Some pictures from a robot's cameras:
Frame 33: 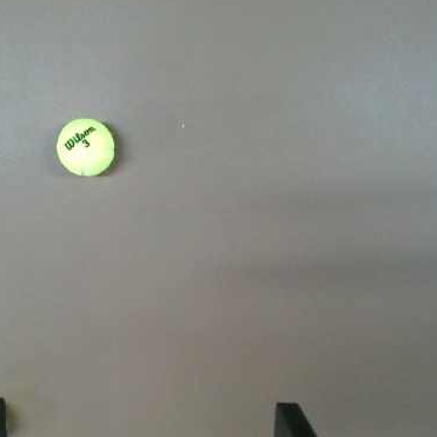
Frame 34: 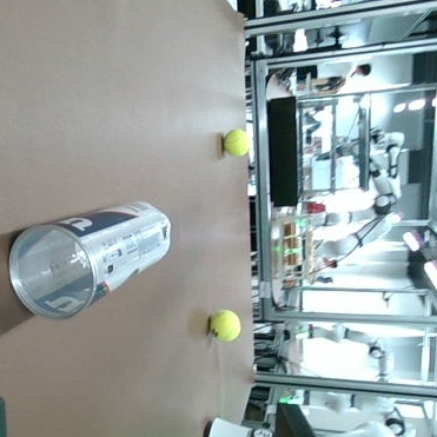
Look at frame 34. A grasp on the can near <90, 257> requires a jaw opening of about 75 millimetres.
